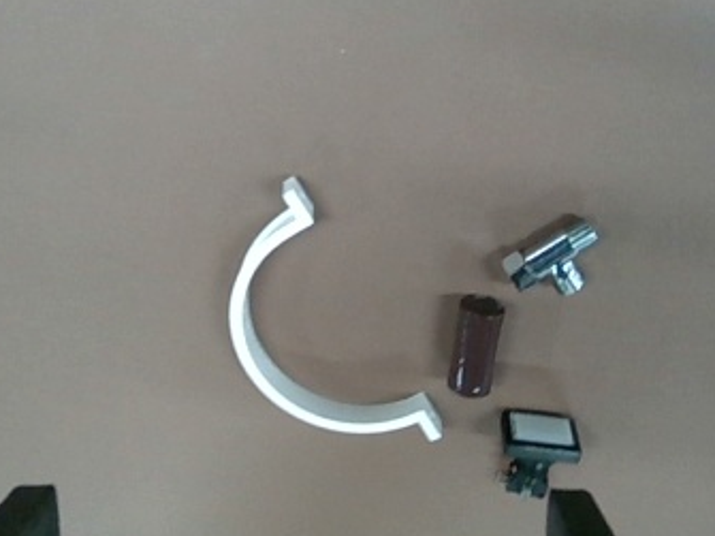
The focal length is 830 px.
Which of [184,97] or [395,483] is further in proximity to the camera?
[395,483]

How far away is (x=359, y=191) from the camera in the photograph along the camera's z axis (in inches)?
20.27

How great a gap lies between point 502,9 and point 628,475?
336 millimetres

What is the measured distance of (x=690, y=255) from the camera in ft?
1.711

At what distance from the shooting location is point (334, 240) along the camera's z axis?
529mm

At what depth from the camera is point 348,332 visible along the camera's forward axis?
555mm

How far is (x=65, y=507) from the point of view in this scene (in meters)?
0.626

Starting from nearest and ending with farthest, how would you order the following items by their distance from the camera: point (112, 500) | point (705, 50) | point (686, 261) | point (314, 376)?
point (705, 50)
point (686, 261)
point (314, 376)
point (112, 500)

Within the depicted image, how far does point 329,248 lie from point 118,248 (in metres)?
0.138

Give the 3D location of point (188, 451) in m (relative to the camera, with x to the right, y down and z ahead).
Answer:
(-0.121, 0.131, 0.600)

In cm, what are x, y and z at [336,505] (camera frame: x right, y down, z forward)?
(-1.6, 17.2, 61.2)

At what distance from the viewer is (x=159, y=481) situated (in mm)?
612

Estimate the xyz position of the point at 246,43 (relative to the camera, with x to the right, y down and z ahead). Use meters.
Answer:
(-0.066, -0.132, 0.481)

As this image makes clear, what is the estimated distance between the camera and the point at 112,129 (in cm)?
50.6

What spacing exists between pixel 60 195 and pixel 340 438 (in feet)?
0.825

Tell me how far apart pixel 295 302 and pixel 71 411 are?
0.609 feet

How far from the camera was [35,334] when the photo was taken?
0.567 m

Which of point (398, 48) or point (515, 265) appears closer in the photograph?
point (398, 48)

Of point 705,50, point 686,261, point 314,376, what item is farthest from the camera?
point 314,376

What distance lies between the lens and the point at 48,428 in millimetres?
598

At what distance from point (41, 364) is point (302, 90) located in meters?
0.268

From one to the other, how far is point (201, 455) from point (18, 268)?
18.4 cm

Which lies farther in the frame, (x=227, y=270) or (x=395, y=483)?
(x=395, y=483)
